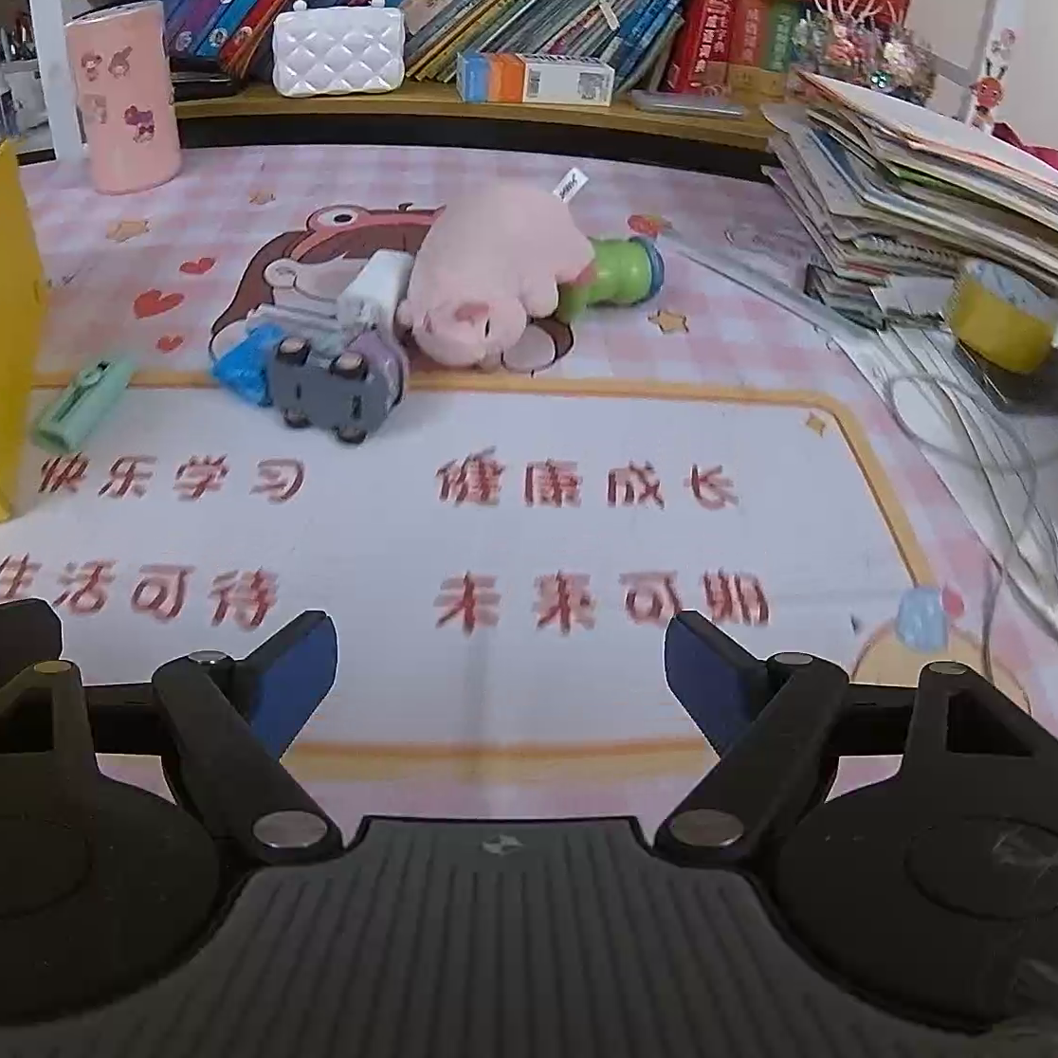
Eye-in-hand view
Operator: Would a gripper entering from the left border of the photo reach the white quilted purse at (340, 49) sooner than one entering from the right border?
Robot: yes
Operator: Which way should the pink stickered canister at (119, 63) slide to reach the nearer side edge of the photo, right or left?
Robot: left
Operator: Shifting my gaze from the white quilted purse at (340, 49) to the pink stickered canister at (119, 63) in this shot, do my eyes move right or left?
Robot: left
Operator: Moving straight at a fixed speed, which of the pink plush pig at (499, 251) or the white quilted purse at (340, 49) would take the camera more seconds to touch?
Robot: the white quilted purse
Operator: Starting a slow downward pan at the top of the picture, which would a viewer see before the other: the pink plush pig at (499, 251) or the white quilted purse at (340, 49)?
Robot: the white quilted purse
